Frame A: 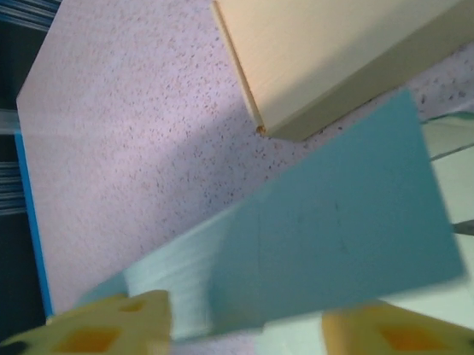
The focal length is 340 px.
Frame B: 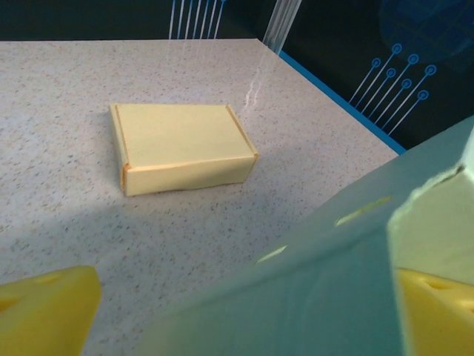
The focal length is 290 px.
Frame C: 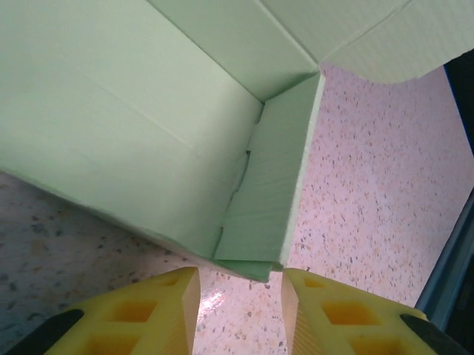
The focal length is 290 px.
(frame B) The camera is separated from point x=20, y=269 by 9.0 inches.
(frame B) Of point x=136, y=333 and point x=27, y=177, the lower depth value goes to point x=136, y=333.
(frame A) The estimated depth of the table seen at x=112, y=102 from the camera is 16.8 inches.
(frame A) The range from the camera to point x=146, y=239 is 15.3 inches.
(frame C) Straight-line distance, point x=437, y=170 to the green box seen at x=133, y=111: 14.7 inches.
